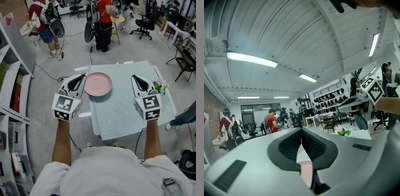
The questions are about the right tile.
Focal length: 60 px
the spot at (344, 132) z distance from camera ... 46 cm
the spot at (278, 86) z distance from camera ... 322 cm
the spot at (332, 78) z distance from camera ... 364 cm
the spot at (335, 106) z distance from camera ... 312 cm
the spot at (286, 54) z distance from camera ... 145 cm
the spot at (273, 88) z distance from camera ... 325 cm
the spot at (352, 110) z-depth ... 19 cm
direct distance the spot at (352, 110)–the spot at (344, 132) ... 46 cm
